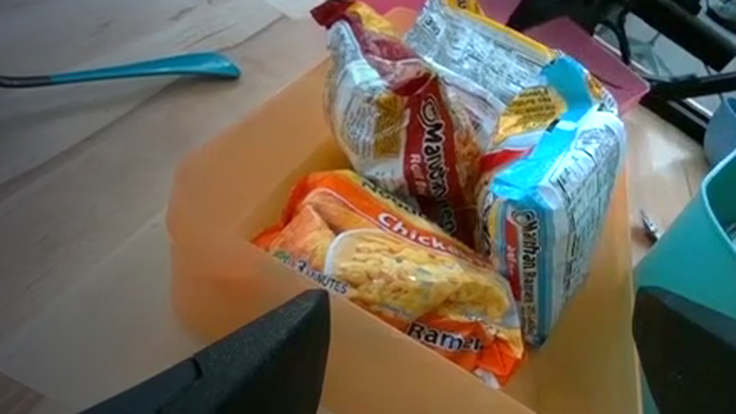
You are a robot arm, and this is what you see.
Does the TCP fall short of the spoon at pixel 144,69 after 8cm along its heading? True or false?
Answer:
True
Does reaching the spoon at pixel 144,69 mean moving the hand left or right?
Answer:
Left
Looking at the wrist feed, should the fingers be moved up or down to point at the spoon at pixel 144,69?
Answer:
Up
